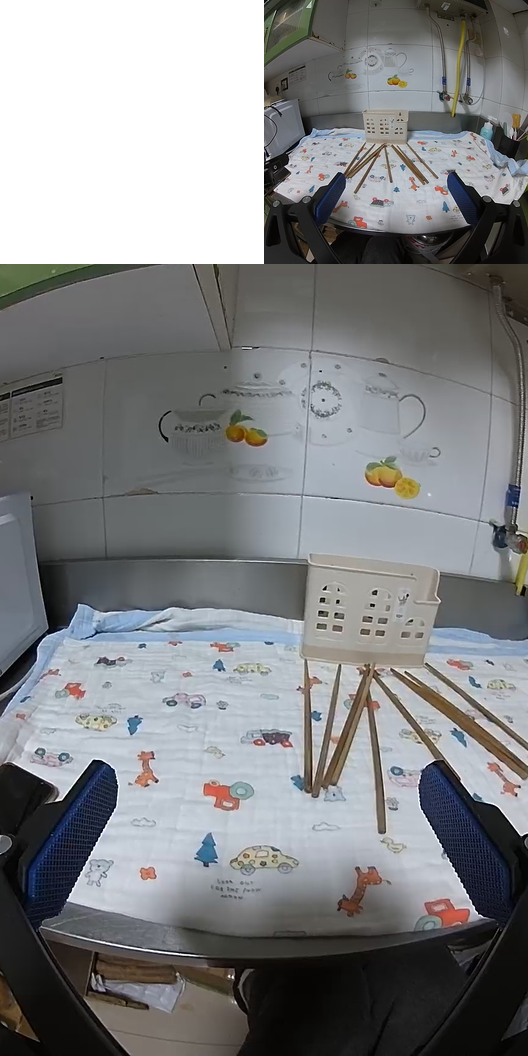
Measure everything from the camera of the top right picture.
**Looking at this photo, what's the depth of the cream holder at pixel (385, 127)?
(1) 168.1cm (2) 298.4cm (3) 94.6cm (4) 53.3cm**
(4) 53.3cm

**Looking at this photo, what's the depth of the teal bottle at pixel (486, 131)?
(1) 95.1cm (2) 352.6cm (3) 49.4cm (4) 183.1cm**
(3) 49.4cm

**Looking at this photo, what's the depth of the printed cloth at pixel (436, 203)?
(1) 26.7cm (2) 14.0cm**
(1) 26.7cm

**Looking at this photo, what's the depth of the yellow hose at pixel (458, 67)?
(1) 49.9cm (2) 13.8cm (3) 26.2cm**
(1) 49.9cm

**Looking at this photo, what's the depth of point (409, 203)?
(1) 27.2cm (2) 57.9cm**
(1) 27.2cm

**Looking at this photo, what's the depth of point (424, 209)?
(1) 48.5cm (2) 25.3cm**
(2) 25.3cm

